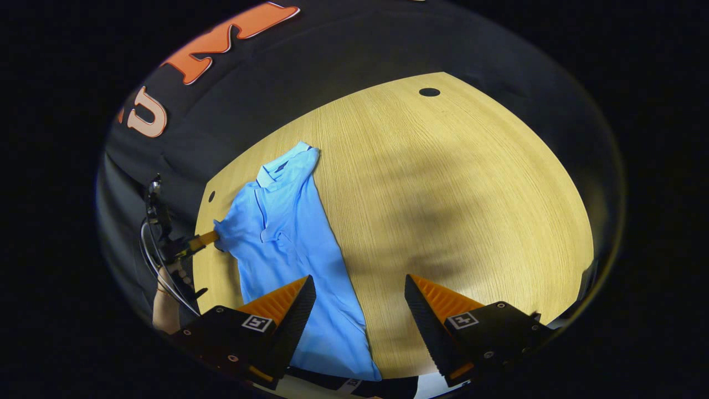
Question: Where along the depth axis is pixel column 279, row 295, counting from the camera?
Answer: 0.104 meters

Question: Where along the depth axis is pixel column 365, row 279, counting from the camera?
Answer: 0.211 meters

Question: Where along the depth axis is pixel column 410, row 143, counting from the camera?
Answer: 0.280 meters

Question: Where along the depth axis is pixel column 243, row 118, counting from the camera?
Answer: 0.422 meters

Question: Where along the depth axis is pixel column 427, row 215, counting from the camera?
Answer: 0.217 meters

Question: Where along the depth axis is pixel column 285, row 220, counting from the camera?
Answer: 0.305 meters

Question: How far back from the lens is pixel column 286, row 243?
Answer: 0.280 meters

